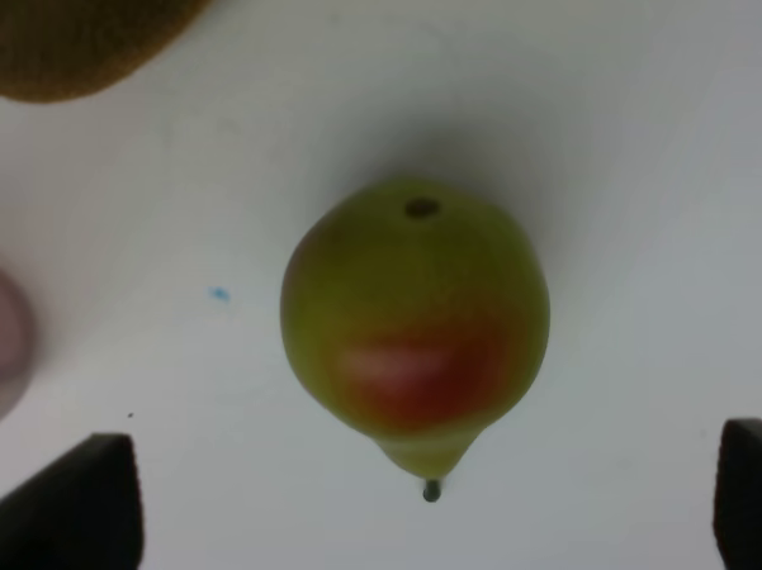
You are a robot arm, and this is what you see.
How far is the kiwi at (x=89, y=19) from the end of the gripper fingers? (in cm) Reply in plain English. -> Something like 13 centimetres.
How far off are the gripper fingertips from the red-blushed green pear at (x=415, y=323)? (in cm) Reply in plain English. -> Looks like 5 centimetres.
